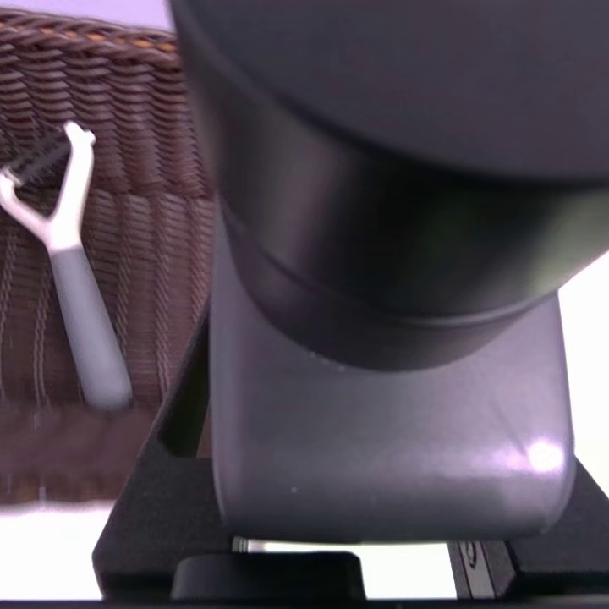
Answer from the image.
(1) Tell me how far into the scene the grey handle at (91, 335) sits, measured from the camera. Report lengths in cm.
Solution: 27.1 cm
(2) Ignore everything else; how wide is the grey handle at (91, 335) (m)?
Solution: 0.022 m
